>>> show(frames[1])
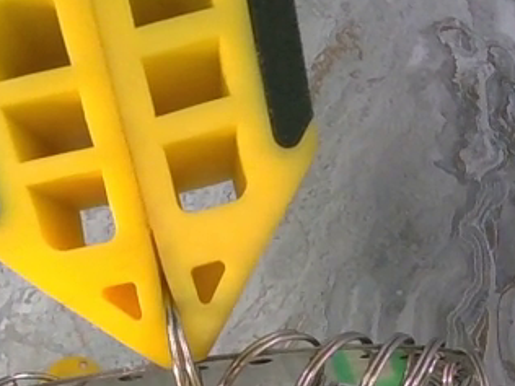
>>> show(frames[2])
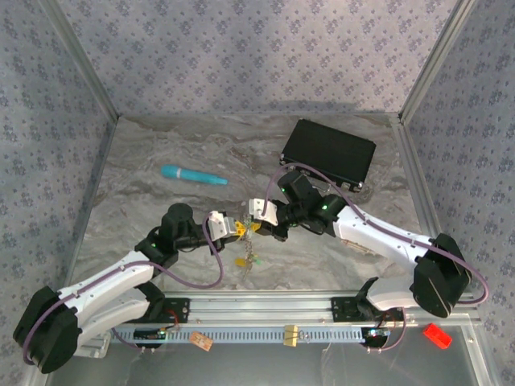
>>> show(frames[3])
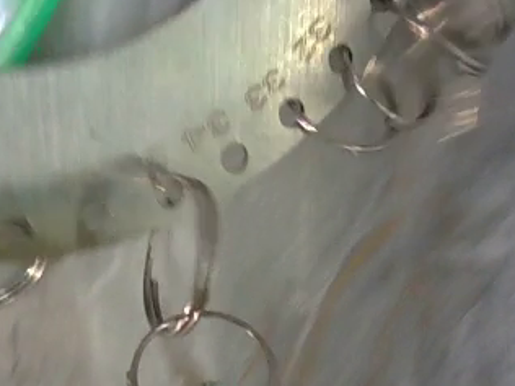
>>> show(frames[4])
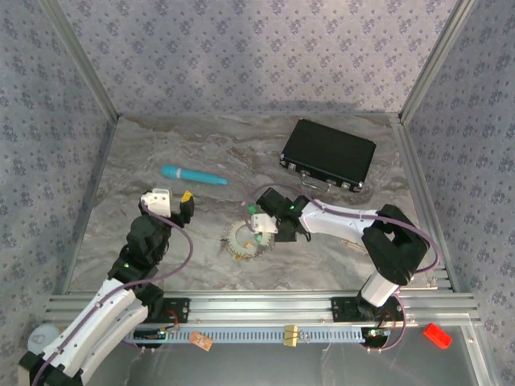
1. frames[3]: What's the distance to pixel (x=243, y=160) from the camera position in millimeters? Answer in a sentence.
From where the picture was taken, pixel (x=243, y=160) is about 103mm away.
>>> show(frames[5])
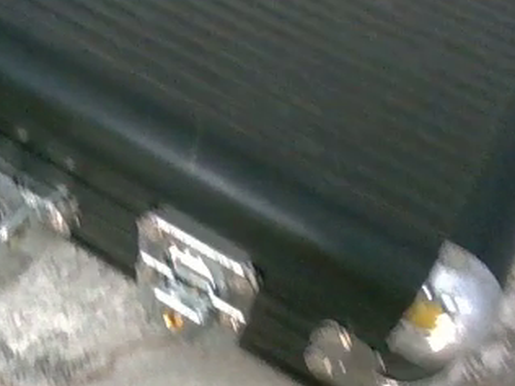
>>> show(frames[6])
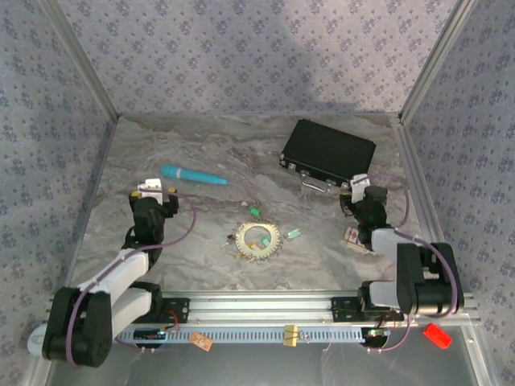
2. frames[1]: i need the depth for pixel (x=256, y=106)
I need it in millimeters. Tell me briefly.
The z-distance from the camera to pixel (x=256, y=106) is 88mm.
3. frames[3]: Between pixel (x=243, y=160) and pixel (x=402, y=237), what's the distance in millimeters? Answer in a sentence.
A straight line from pixel (x=243, y=160) to pixel (x=402, y=237) would be 44mm long.
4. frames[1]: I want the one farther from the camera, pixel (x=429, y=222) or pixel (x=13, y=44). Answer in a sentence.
From the camera's viewpoint, the farther of pixel (x=429, y=222) and pixel (x=13, y=44) is pixel (x=429, y=222).
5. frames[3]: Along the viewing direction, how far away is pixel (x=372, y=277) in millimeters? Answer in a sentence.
The distance between the camera and pixel (x=372, y=277) comes out to 131mm.
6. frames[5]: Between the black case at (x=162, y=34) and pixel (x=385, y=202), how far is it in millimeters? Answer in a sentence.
The black case at (x=162, y=34) lies at a distance from pixel (x=385, y=202) of about 57mm.
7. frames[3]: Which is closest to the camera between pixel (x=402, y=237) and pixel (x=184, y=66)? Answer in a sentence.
Of pixel (x=402, y=237) and pixel (x=184, y=66), nearest the camera position is pixel (x=184, y=66).
